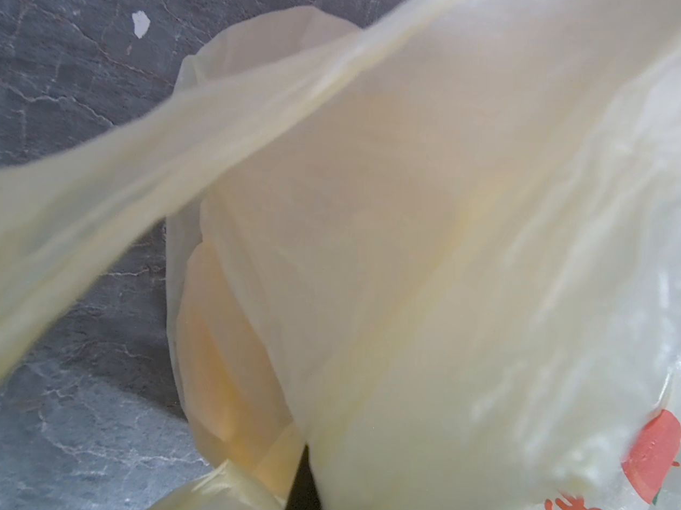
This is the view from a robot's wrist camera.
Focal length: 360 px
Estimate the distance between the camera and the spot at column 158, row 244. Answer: Close to 5.5in.
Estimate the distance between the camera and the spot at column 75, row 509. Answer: Close to 5.0in.
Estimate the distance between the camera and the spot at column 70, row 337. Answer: Close to 5.0in.
